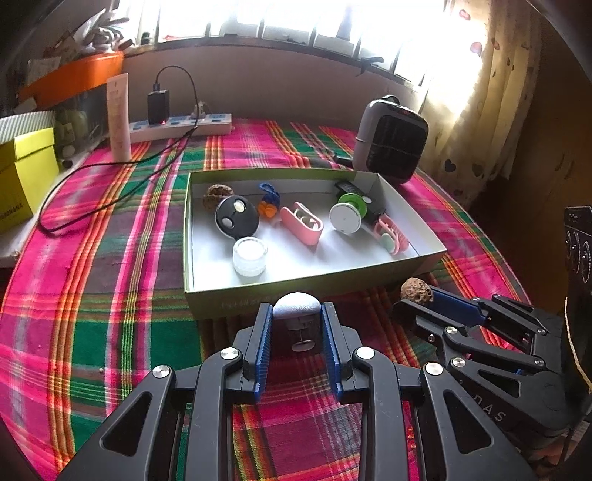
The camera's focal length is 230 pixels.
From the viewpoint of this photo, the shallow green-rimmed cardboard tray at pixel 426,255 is 186 millimeters away.
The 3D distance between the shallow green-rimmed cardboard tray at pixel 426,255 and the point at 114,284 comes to 275 millimeters.
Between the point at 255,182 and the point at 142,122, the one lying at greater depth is the point at 142,122.
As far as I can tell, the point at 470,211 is 810 millimeters from the camera.
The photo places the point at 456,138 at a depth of 582 millimeters.
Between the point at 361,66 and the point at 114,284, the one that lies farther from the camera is the point at 361,66.
